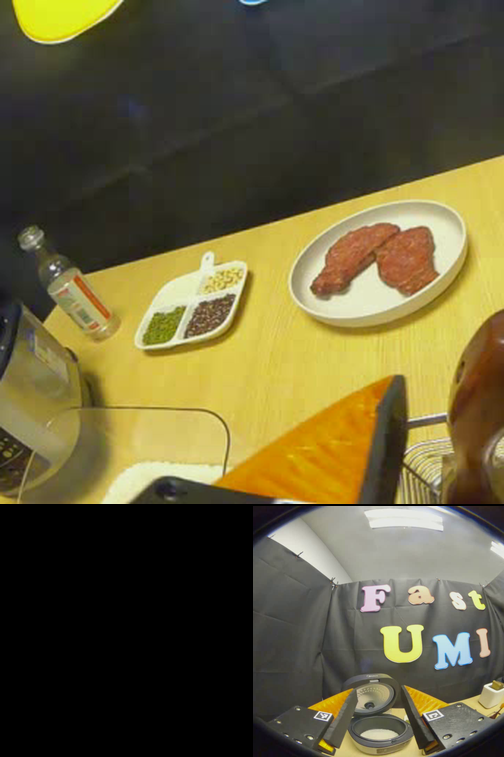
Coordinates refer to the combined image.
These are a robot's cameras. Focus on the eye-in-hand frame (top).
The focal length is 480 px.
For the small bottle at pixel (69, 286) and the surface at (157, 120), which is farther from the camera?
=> the surface at (157, 120)
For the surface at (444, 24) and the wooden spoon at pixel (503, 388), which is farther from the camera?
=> the surface at (444, 24)
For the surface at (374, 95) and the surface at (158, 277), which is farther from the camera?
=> the surface at (158, 277)
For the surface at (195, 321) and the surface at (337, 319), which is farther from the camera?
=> the surface at (195, 321)
